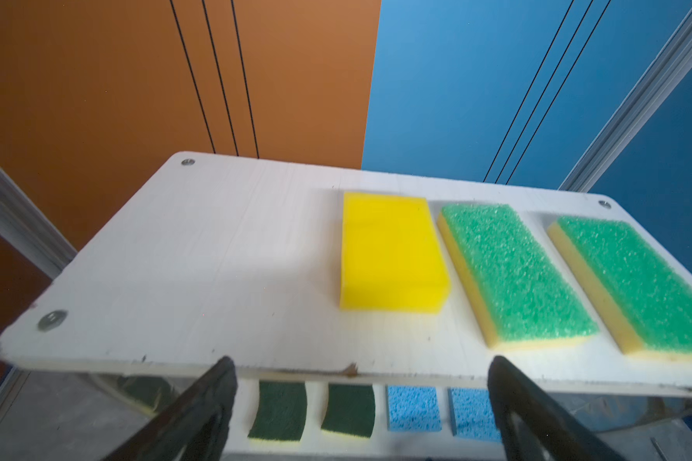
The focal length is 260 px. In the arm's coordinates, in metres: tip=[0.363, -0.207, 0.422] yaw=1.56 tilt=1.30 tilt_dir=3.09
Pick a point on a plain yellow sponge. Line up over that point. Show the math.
Plain yellow sponge: at (389, 253)
Where the gripper would land: (344, 421)
Error right in the image: about 0.023 m
Error up in the image: about 0.082 m
Image right, in the arm's axes = (cos(yaw), sin(yaw)) = (cos(1.56), sin(1.56)) = (0.011, 1.000)
Image up, in the arm's axes = (-sin(yaw), cos(yaw)) = (-1.000, 0.011)
Move = error right * image right + error up * image up = 0.023 * (0.011, 1.000) + 0.082 * (-1.000, 0.011) = (-0.082, 0.024) m
Target = tip + move = (0.363, -0.207) + (-0.082, 0.024) = (0.281, -0.183) m
Length of the move = sqrt((-0.082)^2 + 0.024^2) = 0.085 m
Lined up already (within 0.02 m)? 0.085 >= 0.02, so no
